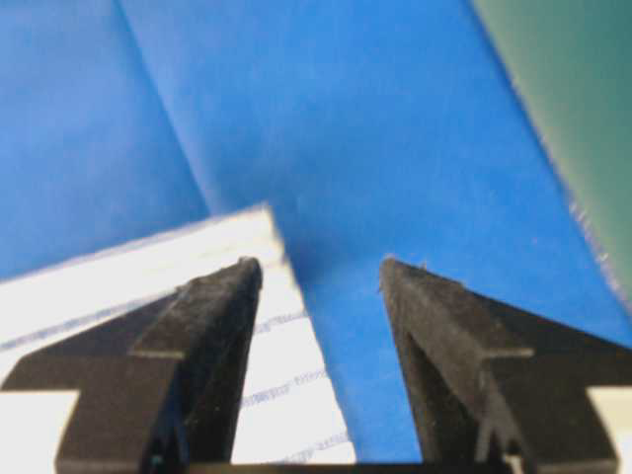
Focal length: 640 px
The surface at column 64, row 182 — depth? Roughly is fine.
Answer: About 286 millimeters.
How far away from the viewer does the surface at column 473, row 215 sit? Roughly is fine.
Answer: About 302 millimeters.
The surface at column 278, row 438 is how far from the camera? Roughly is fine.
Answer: About 265 millimeters.
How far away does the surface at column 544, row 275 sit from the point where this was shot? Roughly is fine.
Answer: About 298 millimeters.
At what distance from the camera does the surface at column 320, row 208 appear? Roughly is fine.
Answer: About 295 millimeters.
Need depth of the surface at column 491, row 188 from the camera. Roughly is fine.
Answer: About 307 millimeters.
